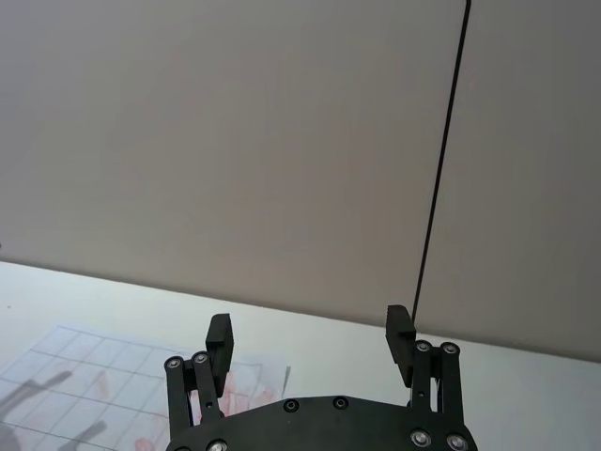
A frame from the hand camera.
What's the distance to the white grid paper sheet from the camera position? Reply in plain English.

Around 36.8 cm.

